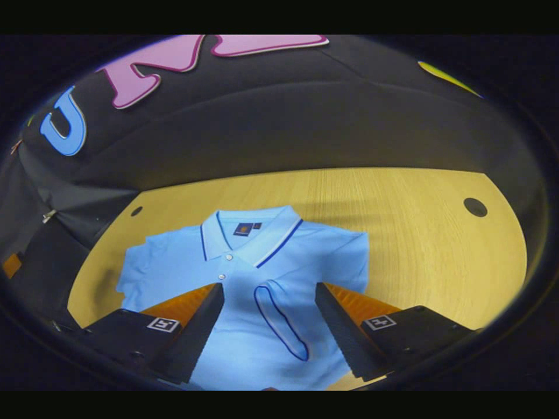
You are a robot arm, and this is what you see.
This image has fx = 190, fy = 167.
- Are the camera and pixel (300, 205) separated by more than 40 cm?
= No
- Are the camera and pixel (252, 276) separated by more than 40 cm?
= No
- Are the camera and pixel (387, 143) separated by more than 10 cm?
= Yes
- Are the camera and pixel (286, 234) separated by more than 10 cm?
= Yes
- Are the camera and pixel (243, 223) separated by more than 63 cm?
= No
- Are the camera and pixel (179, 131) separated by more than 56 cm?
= No
